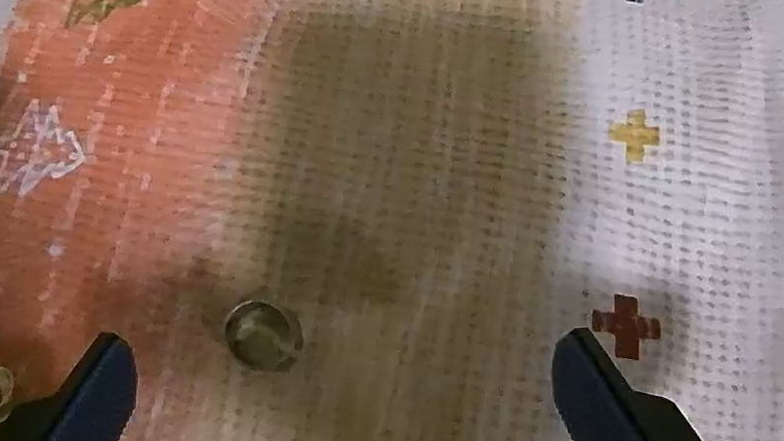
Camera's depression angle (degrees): 72
